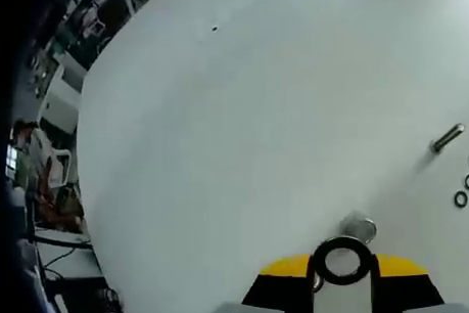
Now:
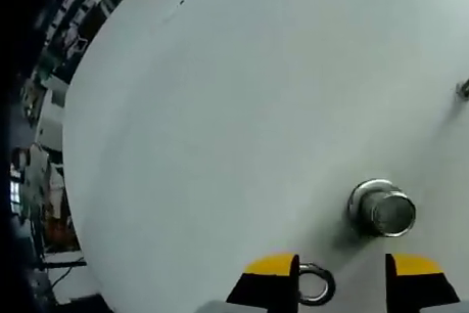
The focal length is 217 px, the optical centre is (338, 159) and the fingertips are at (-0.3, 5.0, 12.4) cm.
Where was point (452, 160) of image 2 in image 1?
[417, 199]
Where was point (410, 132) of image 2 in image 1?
[388, 176]
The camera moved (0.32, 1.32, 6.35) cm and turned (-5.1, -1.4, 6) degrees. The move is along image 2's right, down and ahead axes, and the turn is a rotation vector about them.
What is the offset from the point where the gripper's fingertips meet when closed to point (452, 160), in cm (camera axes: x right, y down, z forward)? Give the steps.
Same point in image 1: (417, 199)
Lens distortion: too large to triangulate
Depth: about 15.1 cm
Right of the camera: about 8.8 cm
Down from the camera: about 0.1 cm
Offset = (right, down, depth) - fingertips = (8.8, 0.1, 15.1) - (-0.3, 5.0, 12.4) = (9.1, -4.9, 2.7) cm
Would the fingertips close on that exact spot? no
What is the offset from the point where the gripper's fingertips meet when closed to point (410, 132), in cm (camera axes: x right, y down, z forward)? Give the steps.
Same point in image 1: (388, 176)
Lens distortion: too large to triangulate
Depth: about 15.6 cm
Right of the camera: about 5.4 cm
Down from the camera: about -2.0 cm
Offset = (right, down, depth) - fingertips = (5.4, -2.0, 15.6) - (-0.3, 5.0, 12.4) = (5.7, -7.0, 3.2) cm
Would the fingertips close on that exact spot? no
